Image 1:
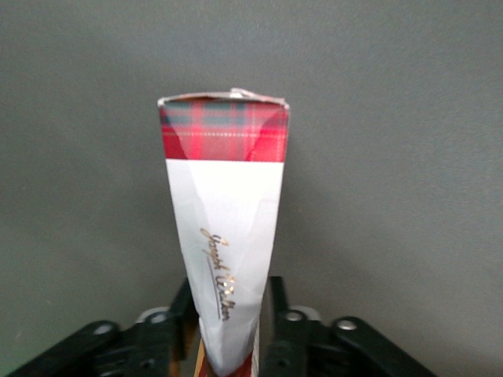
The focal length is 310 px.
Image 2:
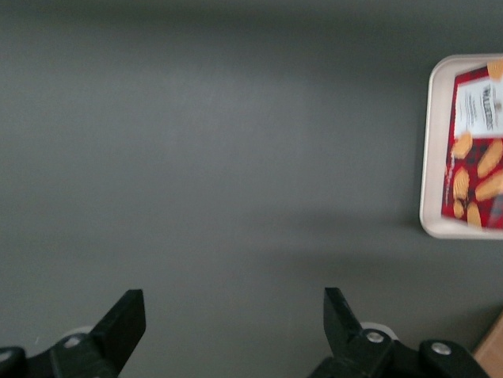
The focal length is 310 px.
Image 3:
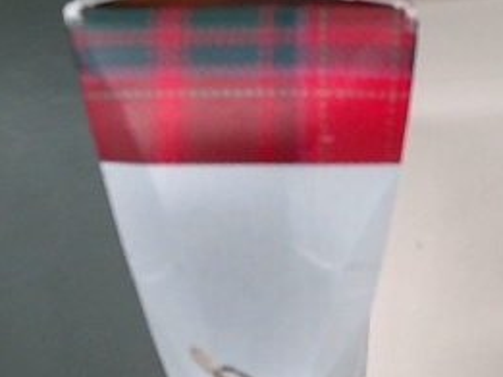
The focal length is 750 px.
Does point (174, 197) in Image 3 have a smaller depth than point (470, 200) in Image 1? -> Yes.
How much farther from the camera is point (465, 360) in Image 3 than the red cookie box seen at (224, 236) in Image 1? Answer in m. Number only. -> 0.276
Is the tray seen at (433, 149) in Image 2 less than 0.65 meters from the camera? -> Yes.
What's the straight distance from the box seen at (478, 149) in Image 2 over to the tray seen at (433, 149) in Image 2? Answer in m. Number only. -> 0.058
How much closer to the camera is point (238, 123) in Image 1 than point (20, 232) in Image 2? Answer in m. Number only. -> 0.442
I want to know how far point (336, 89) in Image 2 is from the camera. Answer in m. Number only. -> 0.462
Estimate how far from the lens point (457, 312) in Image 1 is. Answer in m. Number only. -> 0.211
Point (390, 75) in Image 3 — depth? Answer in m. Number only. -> 0.088
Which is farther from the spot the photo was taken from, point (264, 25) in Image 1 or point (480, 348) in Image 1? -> point (480, 348) in Image 1
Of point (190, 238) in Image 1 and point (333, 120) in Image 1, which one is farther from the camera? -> point (333, 120) in Image 1
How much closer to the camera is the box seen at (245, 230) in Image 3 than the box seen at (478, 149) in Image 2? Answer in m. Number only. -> 0.327
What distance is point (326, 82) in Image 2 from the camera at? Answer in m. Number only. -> 0.462
